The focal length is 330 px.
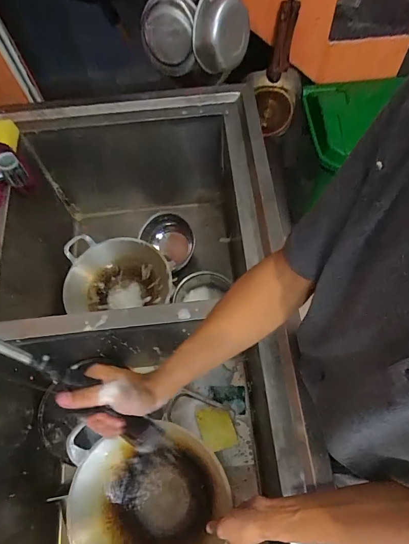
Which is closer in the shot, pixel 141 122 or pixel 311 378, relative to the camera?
pixel 311 378

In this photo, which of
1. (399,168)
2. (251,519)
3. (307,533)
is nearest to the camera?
(399,168)

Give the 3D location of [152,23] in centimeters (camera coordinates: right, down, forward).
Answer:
(-13.7, -65.8, 106.4)

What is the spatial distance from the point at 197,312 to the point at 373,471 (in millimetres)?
387

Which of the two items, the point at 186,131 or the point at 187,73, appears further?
the point at 187,73

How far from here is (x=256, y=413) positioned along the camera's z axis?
2.548ft

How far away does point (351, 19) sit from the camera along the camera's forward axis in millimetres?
1281

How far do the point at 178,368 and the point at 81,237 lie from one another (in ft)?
2.305

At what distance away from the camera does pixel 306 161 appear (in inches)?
59.38

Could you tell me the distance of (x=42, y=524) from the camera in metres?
0.641

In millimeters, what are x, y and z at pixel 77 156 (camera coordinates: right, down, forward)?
(-339, -294, 990)

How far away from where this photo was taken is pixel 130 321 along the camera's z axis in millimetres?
623

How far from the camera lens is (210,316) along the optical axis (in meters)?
0.417

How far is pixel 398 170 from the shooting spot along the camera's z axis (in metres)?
0.258

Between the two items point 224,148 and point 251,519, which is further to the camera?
point 224,148

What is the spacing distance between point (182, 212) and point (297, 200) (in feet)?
2.063

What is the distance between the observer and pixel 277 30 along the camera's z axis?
1.239 meters

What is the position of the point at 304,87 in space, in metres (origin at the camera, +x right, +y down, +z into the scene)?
(0.395, -0.687, 1.417)

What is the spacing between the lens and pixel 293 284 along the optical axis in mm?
411

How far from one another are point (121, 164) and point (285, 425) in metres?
0.844

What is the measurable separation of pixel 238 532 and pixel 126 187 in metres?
0.977

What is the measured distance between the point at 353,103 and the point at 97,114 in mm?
930

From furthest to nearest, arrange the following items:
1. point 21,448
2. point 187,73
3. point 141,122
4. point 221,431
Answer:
1. point 187,73
2. point 141,122
3. point 221,431
4. point 21,448
